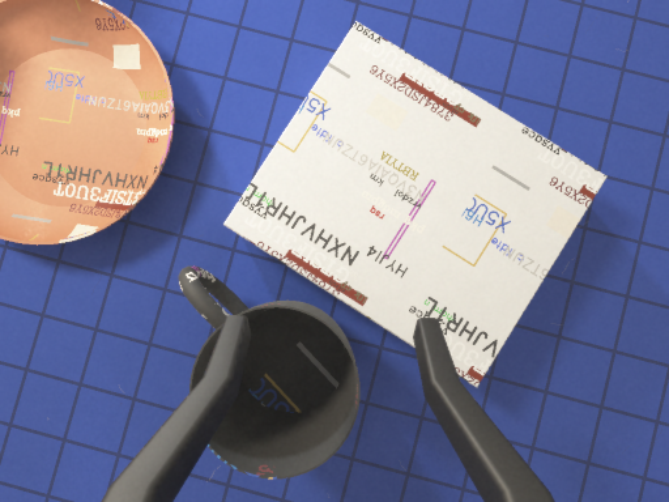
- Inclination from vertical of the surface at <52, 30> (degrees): 64
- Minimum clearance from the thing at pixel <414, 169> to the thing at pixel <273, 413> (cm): 1.1
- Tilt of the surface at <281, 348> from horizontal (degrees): 0
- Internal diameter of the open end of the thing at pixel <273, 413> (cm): 8.0
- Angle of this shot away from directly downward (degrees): 2
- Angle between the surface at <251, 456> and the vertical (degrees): 1
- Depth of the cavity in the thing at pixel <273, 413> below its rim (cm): 6.4
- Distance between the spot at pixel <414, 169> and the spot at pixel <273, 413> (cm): 17.5
